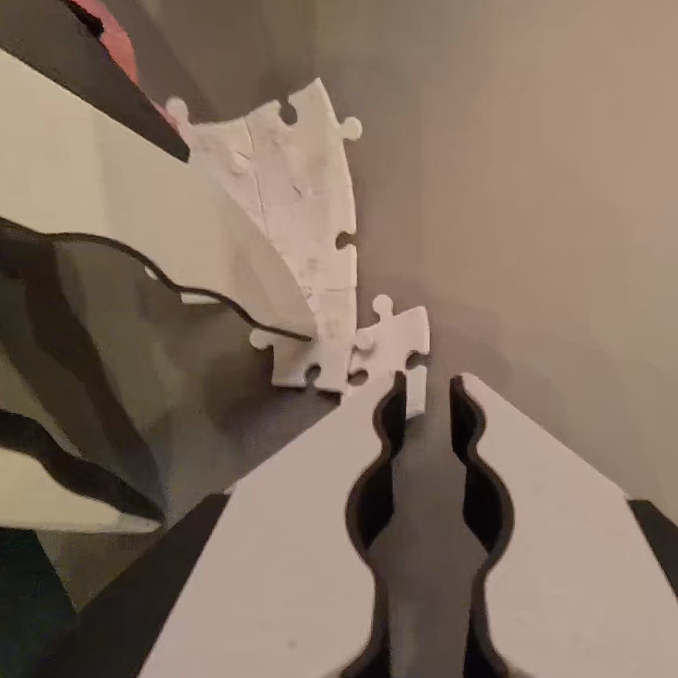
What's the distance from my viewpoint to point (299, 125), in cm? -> Somewhere near 21 cm.
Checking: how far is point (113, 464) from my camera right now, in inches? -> Roughly 8 in.
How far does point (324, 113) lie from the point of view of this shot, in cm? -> Estimated at 20 cm.
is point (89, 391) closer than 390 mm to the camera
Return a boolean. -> True
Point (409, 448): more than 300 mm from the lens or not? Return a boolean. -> False
